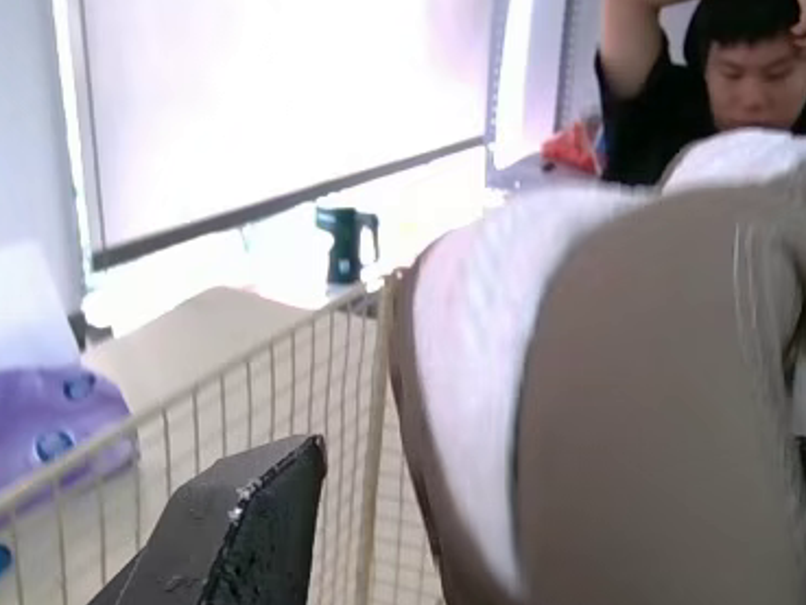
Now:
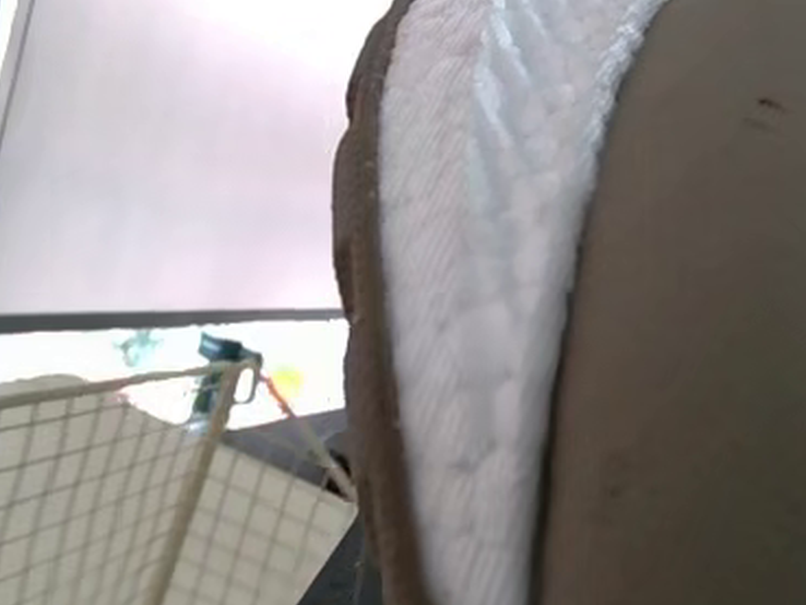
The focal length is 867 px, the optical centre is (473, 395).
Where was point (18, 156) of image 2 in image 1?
[108, 84]
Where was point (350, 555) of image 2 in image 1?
on the gripper
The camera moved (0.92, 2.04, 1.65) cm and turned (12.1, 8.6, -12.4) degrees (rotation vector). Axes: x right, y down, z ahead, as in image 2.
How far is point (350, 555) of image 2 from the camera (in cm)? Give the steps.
Match in image 1: it moves with the camera, so can't triangulate
Depth by eye ~ 7.7 cm
